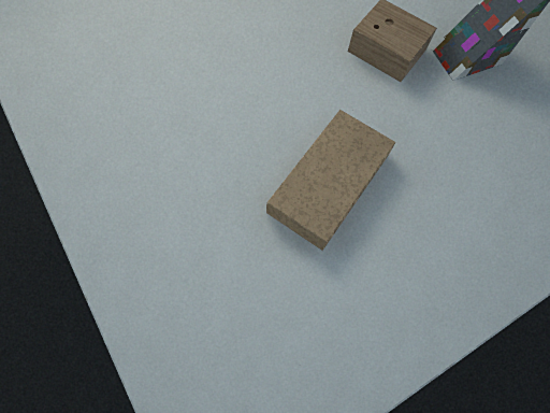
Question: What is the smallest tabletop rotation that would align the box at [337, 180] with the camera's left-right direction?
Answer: 55 degrees

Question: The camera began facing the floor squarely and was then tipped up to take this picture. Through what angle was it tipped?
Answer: 23 degrees

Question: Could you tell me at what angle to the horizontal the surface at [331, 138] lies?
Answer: 0 degrees

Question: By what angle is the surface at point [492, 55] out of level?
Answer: 90 degrees

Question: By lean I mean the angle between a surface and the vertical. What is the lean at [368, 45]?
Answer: 1 degree

